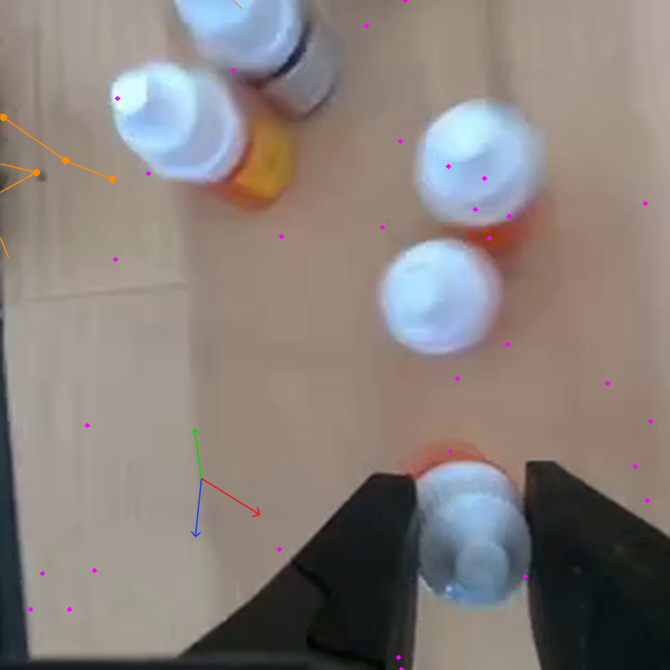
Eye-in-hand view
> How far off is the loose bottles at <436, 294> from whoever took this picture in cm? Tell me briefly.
11.8 cm.
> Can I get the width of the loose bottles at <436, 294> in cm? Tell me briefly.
Something like 1.9 cm.
